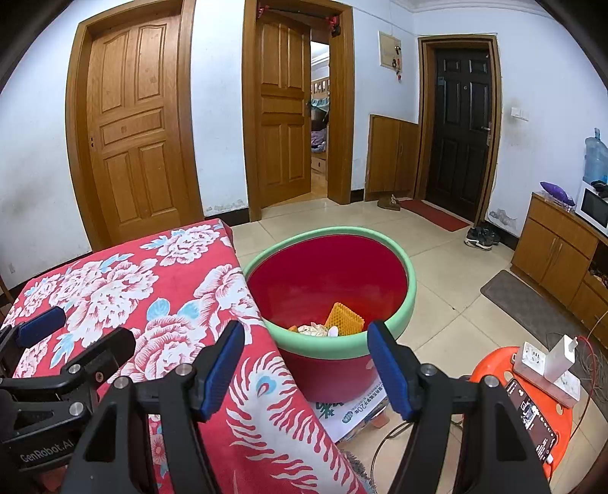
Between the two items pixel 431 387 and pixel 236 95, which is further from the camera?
pixel 236 95

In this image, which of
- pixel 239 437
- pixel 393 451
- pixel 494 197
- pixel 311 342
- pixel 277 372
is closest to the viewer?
pixel 239 437

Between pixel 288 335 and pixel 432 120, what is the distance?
2.741 metres

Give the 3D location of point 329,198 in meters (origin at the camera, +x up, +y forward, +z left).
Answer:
(0.666, 2.280, -0.243)

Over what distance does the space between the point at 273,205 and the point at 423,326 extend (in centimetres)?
168.5

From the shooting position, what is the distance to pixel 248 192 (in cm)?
166.3

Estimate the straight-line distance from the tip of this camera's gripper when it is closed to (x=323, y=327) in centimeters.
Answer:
37.4

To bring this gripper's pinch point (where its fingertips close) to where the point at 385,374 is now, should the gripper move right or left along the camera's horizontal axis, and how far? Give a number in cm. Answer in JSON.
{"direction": "right", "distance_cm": 3.3}

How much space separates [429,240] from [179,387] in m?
1.768

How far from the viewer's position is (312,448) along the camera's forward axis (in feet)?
0.375

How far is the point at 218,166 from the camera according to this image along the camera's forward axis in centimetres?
145.3

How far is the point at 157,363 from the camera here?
16.2 centimetres

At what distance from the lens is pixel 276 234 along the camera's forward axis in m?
1.599

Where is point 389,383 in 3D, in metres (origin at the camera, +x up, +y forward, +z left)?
(-0.047, 0.080, -0.034)

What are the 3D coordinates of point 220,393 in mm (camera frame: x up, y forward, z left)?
(-49, 75, 32)

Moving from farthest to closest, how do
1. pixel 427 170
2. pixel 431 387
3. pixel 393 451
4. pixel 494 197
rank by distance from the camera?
pixel 427 170, pixel 494 197, pixel 393 451, pixel 431 387

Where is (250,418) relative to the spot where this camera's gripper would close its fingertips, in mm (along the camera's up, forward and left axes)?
(-69, 3, 38)

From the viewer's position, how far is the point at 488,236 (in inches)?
57.33

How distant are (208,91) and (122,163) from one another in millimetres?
832

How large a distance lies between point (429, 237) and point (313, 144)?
2.423m

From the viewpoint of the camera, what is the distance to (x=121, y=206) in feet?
4.479

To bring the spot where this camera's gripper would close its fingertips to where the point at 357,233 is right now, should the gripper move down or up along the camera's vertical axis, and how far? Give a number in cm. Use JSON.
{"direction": "up", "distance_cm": 8.8}

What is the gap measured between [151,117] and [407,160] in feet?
7.966

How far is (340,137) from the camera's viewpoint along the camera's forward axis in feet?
6.116

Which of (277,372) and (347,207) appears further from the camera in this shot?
(347,207)

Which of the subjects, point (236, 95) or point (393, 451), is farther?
point (236, 95)

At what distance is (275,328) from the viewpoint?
22.4cm
